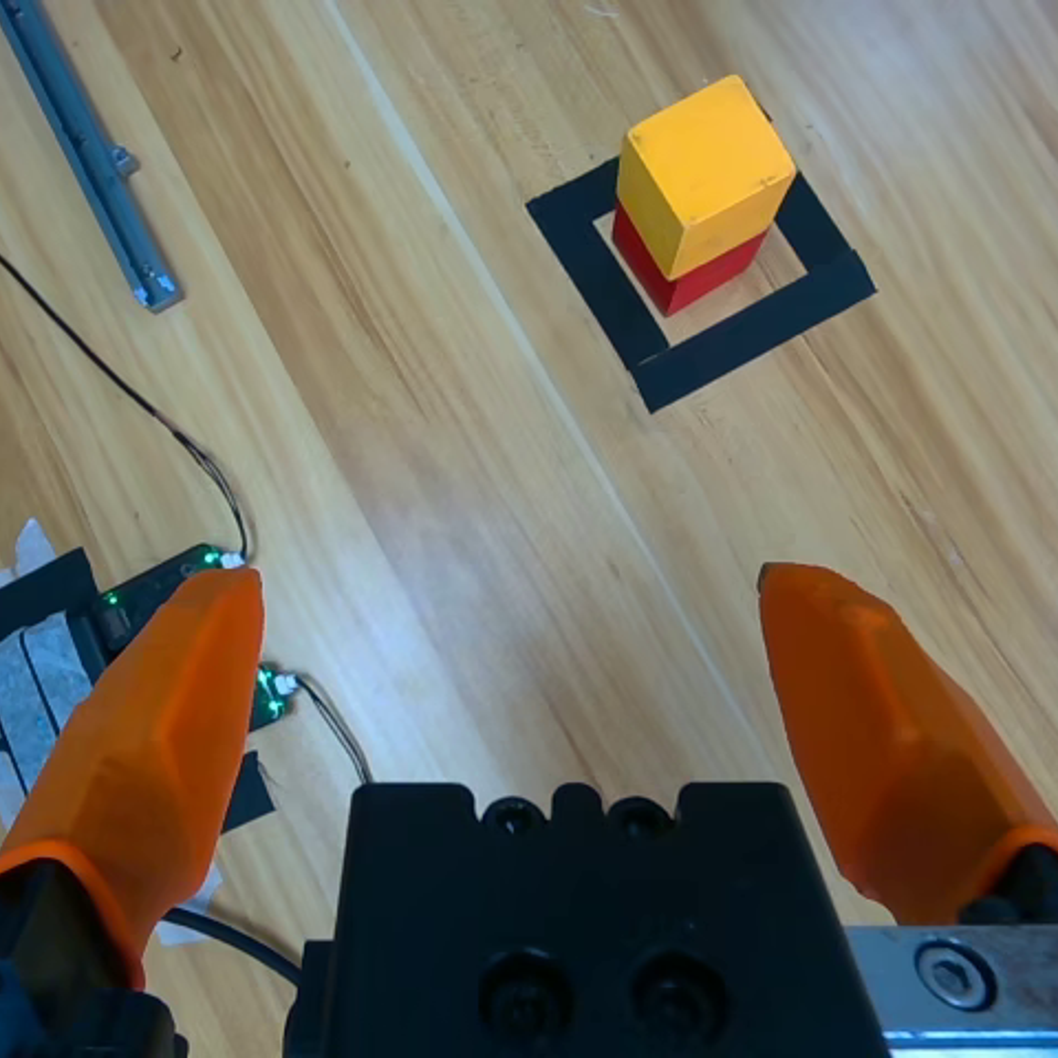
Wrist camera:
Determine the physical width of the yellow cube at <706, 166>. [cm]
5.4 centimetres
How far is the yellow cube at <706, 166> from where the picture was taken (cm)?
26.8 centimetres
